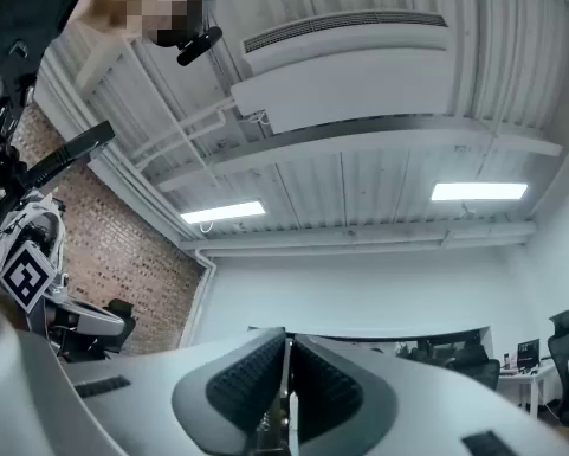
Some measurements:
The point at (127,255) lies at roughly 6 ft from the camera.
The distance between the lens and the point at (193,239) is 9 ft.
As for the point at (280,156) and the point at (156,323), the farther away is the point at (156,323).
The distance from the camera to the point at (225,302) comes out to 9 ft.
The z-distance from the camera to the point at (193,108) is 5 ft.
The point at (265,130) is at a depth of 5 ft.
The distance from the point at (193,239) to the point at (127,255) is 3 ft.
